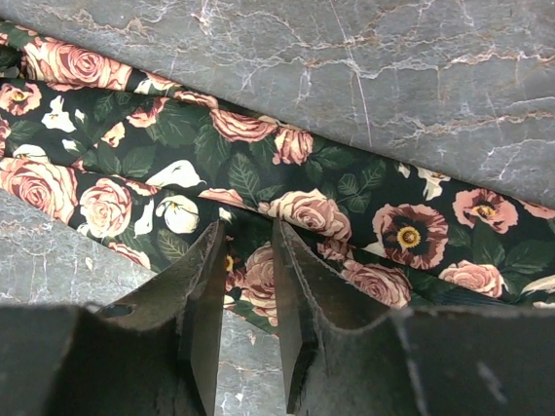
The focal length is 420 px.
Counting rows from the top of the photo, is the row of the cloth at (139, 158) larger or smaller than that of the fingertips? smaller
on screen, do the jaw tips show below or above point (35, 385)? above
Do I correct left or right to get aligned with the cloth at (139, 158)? left
